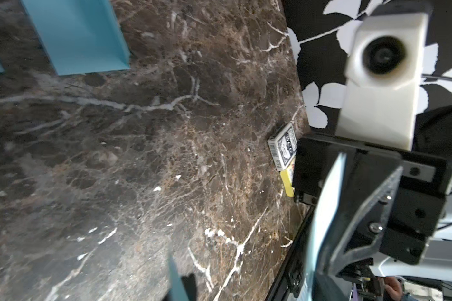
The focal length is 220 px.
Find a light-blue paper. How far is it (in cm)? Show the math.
Position in the image: (65, 1)
Edge pixels: (38, 33), (111, 5)
Span in the image = √((111 − 38)² + (33 − 5)²) = 78 px
True span ≈ 6.5 cm
Depth = focal length × true span ÷ span in the image = 220 × 6.5 ÷ 78 = 18.3 cm
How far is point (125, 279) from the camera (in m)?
0.199
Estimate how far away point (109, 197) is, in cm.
19.4
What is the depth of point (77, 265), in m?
0.171
